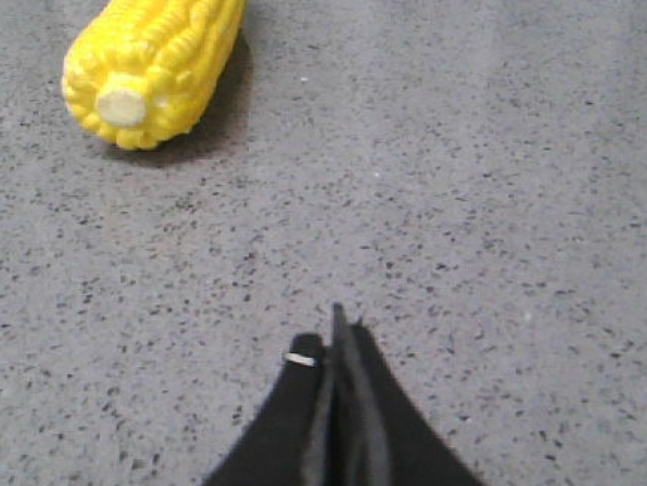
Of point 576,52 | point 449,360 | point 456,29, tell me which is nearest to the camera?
point 449,360

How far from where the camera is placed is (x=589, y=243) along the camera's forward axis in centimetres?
22.3

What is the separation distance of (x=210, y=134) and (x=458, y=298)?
12.1cm

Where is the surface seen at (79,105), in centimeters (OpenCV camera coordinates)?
(-8.2, -4.7, 24.5)

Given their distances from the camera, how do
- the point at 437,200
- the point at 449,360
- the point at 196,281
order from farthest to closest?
the point at 437,200 > the point at 196,281 > the point at 449,360

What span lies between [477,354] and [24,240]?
138 mm

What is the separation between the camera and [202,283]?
0.211m

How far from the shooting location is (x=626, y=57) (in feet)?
1.074

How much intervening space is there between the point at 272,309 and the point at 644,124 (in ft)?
0.557

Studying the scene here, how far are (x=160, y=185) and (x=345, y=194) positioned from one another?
2.48 inches

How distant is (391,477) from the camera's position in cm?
7.6

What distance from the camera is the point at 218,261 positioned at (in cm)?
21.8

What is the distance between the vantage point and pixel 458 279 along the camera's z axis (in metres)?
0.211

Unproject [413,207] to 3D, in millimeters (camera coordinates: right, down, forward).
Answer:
(29, -11, 238)

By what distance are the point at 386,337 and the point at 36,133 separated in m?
0.164

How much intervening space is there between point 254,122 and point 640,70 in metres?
0.170

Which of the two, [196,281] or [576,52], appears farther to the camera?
[576,52]

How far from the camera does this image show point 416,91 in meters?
0.304

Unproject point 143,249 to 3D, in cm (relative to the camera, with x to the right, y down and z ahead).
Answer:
(-5.4, 0.2, 22.3)

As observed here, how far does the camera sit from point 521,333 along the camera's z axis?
0.640 ft

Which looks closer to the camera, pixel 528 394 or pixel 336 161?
pixel 528 394

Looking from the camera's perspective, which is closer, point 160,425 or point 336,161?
point 160,425

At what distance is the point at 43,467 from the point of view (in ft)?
0.540
